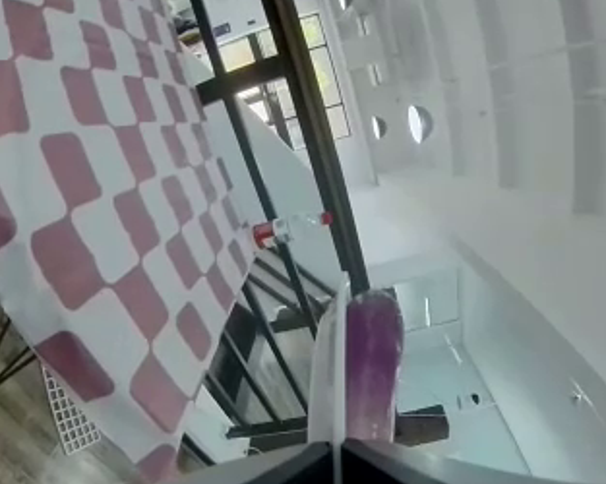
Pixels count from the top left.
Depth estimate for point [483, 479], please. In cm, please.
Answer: 5.5 centimetres
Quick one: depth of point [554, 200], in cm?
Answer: 294.2 centimetres
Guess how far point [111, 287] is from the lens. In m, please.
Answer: 0.312 metres
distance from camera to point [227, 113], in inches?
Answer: 32.9 inches
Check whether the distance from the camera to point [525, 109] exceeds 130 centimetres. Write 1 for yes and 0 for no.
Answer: 1
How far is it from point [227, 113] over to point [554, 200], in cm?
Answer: 390.7 centimetres
